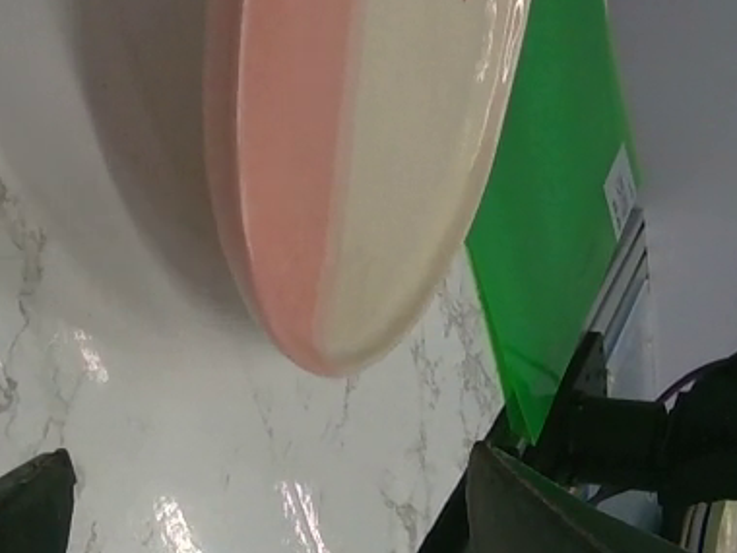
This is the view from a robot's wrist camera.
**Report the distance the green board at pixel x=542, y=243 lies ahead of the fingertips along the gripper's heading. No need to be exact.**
29 centimeters

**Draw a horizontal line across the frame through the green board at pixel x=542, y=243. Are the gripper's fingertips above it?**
no

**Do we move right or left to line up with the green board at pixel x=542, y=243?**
right

